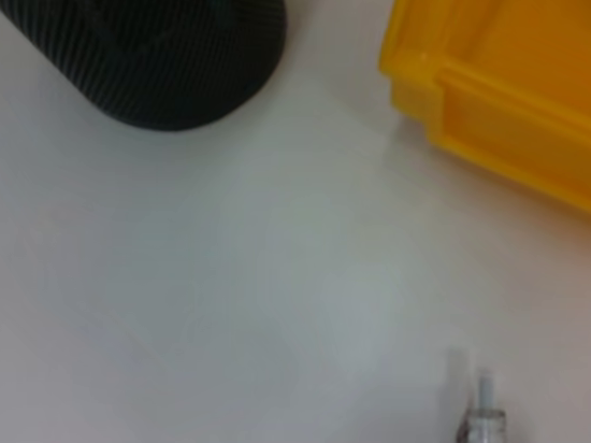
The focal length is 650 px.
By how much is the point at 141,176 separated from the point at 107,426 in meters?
0.079

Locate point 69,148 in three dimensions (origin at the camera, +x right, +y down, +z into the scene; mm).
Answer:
(-76, -25, 224)

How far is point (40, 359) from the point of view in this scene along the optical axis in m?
0.208

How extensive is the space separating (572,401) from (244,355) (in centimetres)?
9.7

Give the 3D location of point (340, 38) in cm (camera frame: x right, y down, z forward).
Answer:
(1.5, -6.3, 22.2)

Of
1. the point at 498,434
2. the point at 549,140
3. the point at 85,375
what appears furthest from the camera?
the point at 85,375

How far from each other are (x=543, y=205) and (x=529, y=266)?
0.020 meters

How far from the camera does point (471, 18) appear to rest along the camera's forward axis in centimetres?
18.8

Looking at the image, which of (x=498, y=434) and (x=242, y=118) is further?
(x=242, y=118)

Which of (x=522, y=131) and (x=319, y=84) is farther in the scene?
(x=319, y=84)

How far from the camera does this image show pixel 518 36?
21.3 cm

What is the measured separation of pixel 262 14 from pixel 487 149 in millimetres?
76

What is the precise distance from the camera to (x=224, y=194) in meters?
0.214

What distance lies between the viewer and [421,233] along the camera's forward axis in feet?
0.666

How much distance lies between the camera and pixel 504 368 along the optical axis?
190 mm

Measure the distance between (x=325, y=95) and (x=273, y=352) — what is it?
0.086 metres

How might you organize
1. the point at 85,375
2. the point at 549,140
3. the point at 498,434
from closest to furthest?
the point at 549,140 → the point at 498,434 → the point at 85,375

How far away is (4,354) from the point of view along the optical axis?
0.210m

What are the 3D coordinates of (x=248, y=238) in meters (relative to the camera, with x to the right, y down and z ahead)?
(-0.015, 0.005, 0.210)

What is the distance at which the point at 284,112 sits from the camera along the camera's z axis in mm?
218

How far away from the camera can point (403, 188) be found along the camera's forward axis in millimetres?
207

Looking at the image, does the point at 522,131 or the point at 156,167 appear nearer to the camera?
the point at 522,131
